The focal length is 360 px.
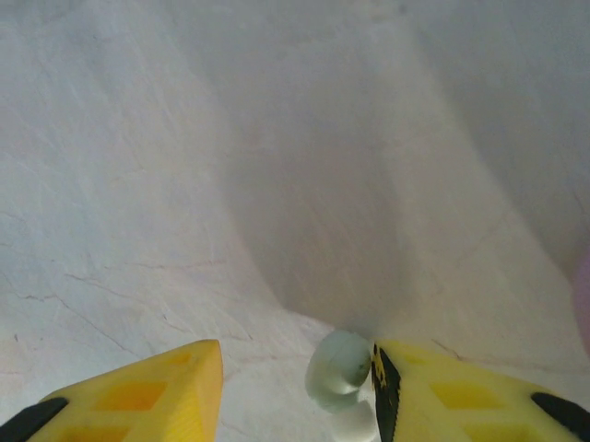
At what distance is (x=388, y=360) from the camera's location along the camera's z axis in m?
0.078

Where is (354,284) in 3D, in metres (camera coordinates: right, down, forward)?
(0.017, 0.016, 0.095)

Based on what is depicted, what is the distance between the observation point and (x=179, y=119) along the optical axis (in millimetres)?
109

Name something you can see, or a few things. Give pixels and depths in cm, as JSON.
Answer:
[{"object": "loose earbud", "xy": [339, 373], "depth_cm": 9.4}]

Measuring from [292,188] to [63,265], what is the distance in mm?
118

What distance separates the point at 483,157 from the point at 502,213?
0.041ft

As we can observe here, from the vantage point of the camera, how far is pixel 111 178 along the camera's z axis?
12.9 centimetres

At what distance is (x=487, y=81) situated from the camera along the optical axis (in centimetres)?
7.2

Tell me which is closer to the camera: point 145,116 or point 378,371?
point 378,371

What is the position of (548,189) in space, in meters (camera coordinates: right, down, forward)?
(0.051, -0.007, 0.071)

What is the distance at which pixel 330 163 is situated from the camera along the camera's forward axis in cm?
9.0

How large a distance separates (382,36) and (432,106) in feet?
0.062

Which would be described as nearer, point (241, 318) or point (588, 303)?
point (588, 303)

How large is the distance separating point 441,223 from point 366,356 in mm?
40

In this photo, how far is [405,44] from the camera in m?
0.077

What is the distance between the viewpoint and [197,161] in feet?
0.359

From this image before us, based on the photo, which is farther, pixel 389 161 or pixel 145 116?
pixel 145 116

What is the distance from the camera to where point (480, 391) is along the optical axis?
0.222 feet
